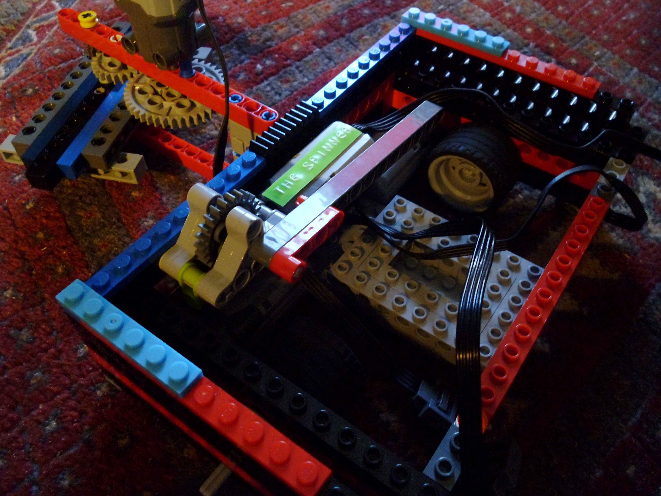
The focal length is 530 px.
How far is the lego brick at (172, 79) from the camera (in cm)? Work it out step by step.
Opposite edges: (57, 16), (271, 124)
Physical size ≈ 9.9 cm
Apparent size = √((271 − 57)² + (124 − 16)²) = 240 px
Distance from the camera = focal length × physical size / apparent size = 530 × 9.9 / 240 = 21.9 cm
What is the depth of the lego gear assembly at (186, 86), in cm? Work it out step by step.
Opposite edges: (58, 17), (270, 124)
Physical size ≈ 9.8 cm
Apparent size = √((270 − 58)² + (124 − 17)²) = 237 px
Distance from the camera = focal length × physical size / apparent size = 530 × 9.8 / 237 = 21.9 cm
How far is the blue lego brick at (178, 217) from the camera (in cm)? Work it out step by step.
Opposite edges: (96, 291), (261, 156)
Physical size ≈ 6.8 cm
Apparent size = √((261 − 96)² + (291 − 156)²) = 213 px
Distance from the camera = focal length × physical size / apparent size = 530 × 6.8 / 213 = 16.9 cm
